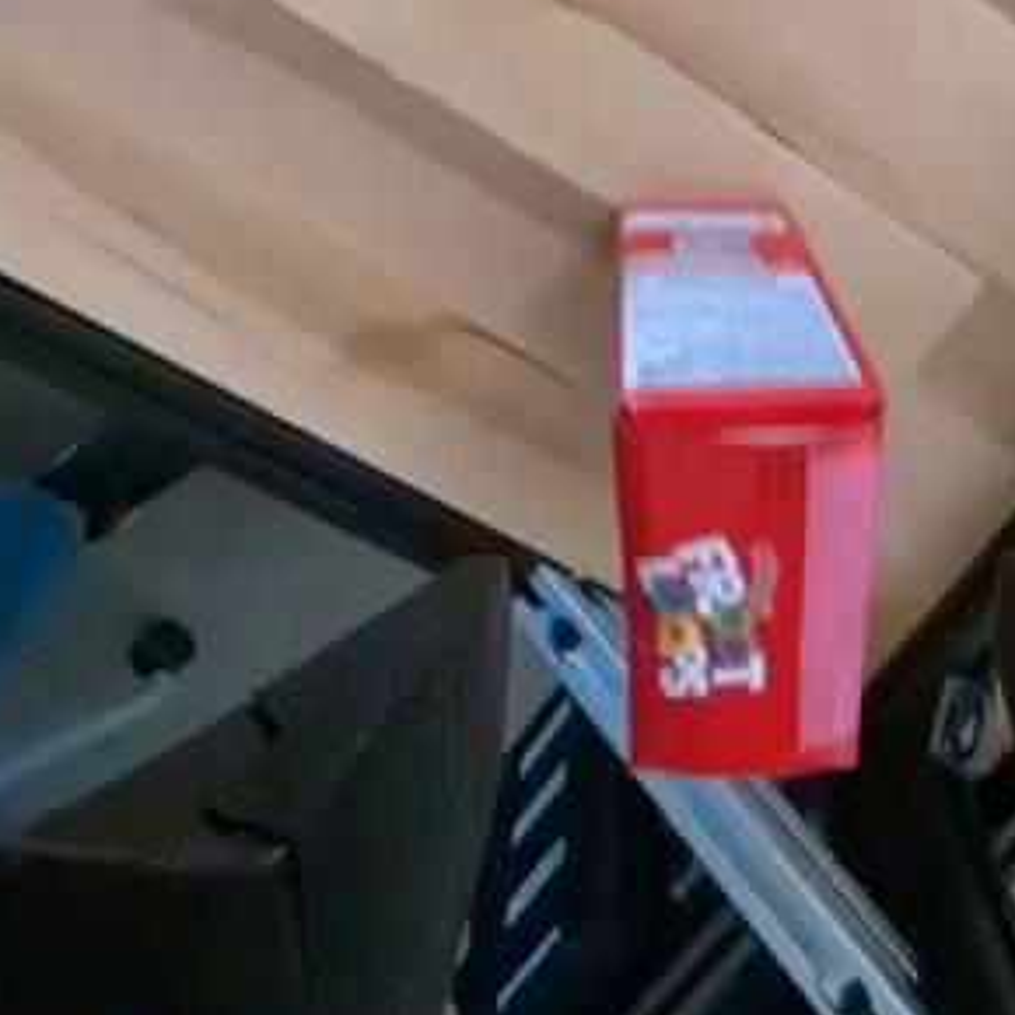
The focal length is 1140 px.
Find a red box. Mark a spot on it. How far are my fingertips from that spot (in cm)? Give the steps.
Where the fingertips would meet: at (768, 595), depth: about 10.9 cm
Red box: at (750, 418), depth: about 17.5 cm
Ahead = object depth - fingertip depth = 17.5 - 10.9 = 6.6 cm
Right of the fingertips: about 0.4 cm
Down from the fingertips: about -1.6 cm
Distance = sqrt(ahead^2 + right^2 + down^2) = sqrt(6.6^2 + 0.4^2 + (-1.6)^2) = 6.8 cm
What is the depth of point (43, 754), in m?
1.335
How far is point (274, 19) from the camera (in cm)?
26.2
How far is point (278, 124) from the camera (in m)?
0.272
